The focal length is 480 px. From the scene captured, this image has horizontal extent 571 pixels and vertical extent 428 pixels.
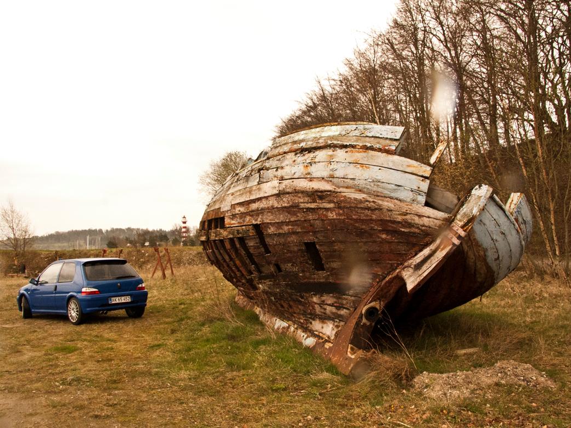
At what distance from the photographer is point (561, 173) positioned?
1209cm

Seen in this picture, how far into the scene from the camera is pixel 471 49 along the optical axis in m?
16.5

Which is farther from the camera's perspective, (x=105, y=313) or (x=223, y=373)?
(x=105, y=313)

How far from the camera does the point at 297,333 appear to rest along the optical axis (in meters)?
6.48

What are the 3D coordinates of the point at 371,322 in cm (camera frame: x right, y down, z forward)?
(91, 115, 507)

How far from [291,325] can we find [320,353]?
1.13 meters

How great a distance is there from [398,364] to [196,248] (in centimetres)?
3926

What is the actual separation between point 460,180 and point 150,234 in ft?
159

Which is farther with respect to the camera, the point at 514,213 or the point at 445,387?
the point at 514,213

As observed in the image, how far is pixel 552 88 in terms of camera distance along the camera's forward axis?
39.0ft

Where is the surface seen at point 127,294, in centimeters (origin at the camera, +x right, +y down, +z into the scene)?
(-337, 172, 1023)

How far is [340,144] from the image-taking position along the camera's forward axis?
5.64 m

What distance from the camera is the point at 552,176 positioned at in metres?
12.0

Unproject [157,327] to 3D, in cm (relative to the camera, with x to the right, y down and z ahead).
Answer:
(-249, 220, 930)

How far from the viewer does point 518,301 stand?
31.1 ft

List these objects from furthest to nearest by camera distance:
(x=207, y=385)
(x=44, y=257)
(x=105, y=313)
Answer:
(x=44, y=257), (x=105, y=313), (x=207, y=385)

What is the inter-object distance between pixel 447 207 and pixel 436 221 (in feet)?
1.67

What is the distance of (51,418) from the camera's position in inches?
166

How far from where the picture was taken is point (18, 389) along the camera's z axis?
17.0 ft

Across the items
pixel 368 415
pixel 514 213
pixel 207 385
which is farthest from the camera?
pixel 514 213

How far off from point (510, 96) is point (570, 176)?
2.57 metres

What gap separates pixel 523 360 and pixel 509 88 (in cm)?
927
